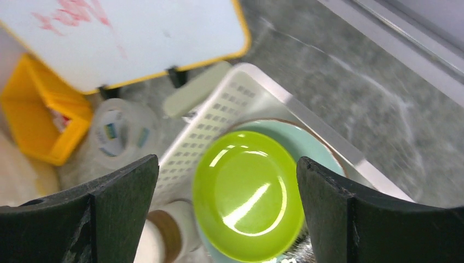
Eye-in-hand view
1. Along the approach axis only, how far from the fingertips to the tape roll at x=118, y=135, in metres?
0.181 metres
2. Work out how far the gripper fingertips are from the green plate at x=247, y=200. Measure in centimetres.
15.9 centimetres
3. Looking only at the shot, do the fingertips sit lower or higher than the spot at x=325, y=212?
higher
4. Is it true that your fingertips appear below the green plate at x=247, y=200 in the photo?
no
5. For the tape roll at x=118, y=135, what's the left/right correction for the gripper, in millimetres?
204 millimetres left
